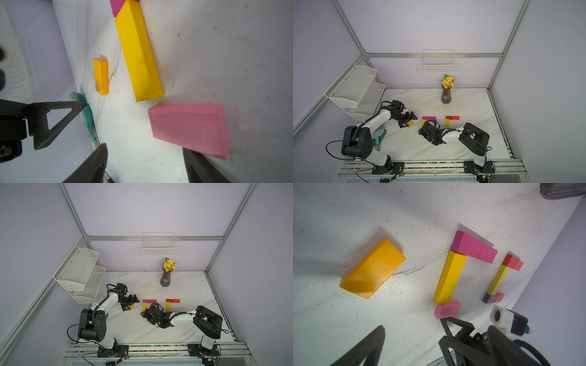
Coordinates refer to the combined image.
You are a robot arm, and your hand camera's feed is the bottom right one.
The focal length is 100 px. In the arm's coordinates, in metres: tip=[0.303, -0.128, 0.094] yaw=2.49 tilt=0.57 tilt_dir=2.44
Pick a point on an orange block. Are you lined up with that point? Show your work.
Orange block: pixel (373, 268)
Spot straight below the gripper: (409, 287)
Gap right in the image: about -0.037 m
Gap up in the image: about 0.045 m
Image right, in the arm's axes = (cos(yaw), sin(yaw)) = (cos(2.49), sin(2.49)) = (-0.795, 0.606)
Image up, in the arm's axes = (-sin(yaw), cos(yaw)) = (-0.606, -0.795)
Move = gap right * image right + gap up * image up = -0.037 * (-0.795, 0.606) + 0.045 * (-0.606, -0.795) = (0.002, -0.058) m
Target = tip + move = (0.303, -0.128) + (0.002, -0.058) = (0.305, -0.186) m
Length of the move = sqrt(0.002^2 + (-0.058)^2) = 0.058 m
Lined up (within 0.02 m)? 0.058 >= 0.02, so no
